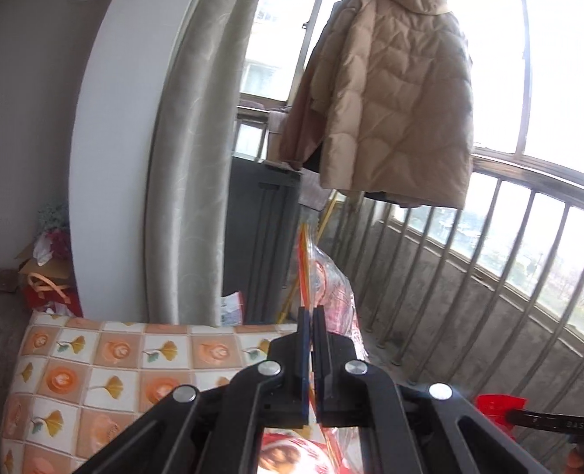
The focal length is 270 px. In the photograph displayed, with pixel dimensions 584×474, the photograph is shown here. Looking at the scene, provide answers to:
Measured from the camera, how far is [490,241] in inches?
31.53

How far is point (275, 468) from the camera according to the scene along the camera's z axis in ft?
0.620

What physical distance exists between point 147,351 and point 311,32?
1.753 meters

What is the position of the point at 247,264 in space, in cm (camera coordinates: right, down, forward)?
(-16.5, 9.9, 97.7)

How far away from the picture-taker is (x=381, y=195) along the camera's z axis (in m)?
0.991

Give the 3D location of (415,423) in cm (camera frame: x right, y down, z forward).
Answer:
(3.5, 5.4, 5.8)

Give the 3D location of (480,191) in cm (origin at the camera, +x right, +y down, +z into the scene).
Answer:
(73.4, -19.2, 85.8)

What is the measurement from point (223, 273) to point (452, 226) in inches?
35.68

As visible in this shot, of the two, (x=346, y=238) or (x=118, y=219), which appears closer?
(x=118, y=219)

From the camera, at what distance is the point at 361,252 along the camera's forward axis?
156.4 centimetres

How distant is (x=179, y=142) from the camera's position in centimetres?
67.4

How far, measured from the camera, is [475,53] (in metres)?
0.920

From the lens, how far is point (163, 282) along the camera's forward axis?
762mm

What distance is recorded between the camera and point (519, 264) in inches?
27.29

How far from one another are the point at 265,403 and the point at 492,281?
1.164 m

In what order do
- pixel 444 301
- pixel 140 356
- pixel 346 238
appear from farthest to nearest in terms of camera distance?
1. pixel 346 238
2. pixel 444 301
3. pixel 140 356

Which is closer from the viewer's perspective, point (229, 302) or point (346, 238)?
point (229, 302)

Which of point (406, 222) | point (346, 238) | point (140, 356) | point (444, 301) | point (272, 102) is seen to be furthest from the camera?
point (346, 238)

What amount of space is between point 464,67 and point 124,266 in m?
1.298

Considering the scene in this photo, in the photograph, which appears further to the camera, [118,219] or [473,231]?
[473,231]

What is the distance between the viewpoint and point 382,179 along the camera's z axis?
80.1 centimetres

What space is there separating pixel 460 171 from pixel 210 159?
753 mm

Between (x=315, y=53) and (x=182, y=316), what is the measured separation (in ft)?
3.375
